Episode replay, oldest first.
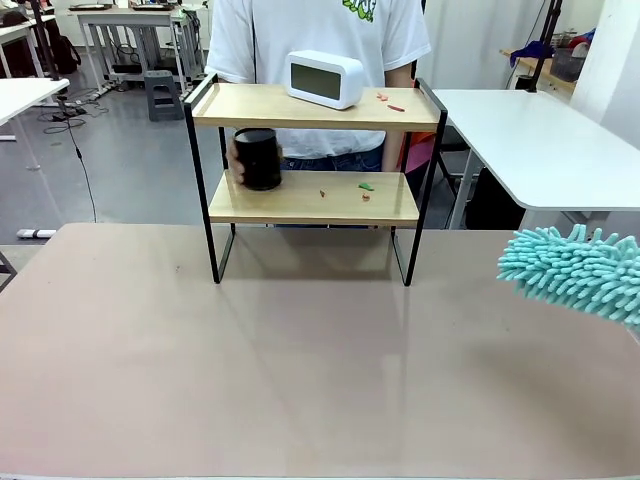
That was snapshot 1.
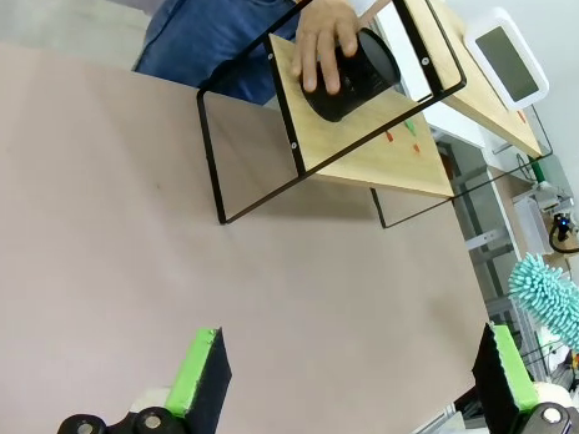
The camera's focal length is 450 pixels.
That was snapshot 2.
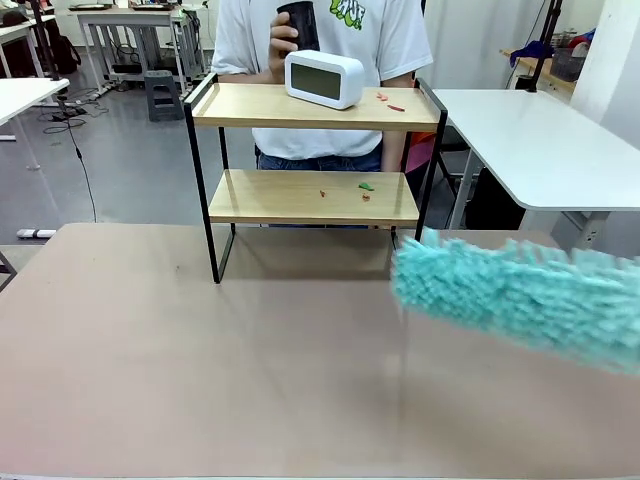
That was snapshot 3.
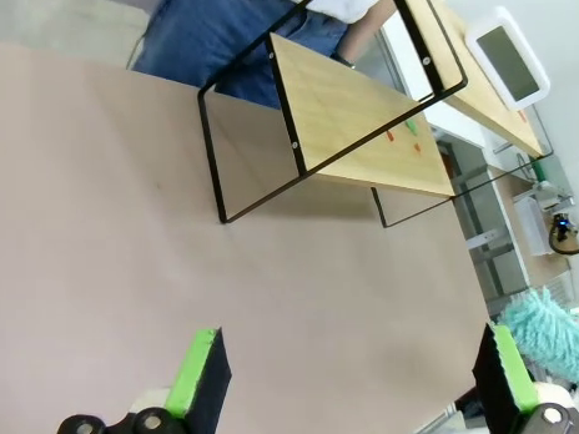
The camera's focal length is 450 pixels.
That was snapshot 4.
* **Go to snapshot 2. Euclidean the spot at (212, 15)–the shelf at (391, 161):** 405 mm
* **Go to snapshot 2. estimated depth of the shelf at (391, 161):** 645 mm
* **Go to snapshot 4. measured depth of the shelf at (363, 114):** 644 mm
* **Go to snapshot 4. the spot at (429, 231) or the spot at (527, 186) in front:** The spot at (429, 231)
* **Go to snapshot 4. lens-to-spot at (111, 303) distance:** 465 mm
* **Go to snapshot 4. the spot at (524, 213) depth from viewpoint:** 1896 mm
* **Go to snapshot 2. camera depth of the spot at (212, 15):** 732 mm
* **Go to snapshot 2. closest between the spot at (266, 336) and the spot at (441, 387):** The spot at (266, 336)
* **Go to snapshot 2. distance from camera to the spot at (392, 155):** 658 mm
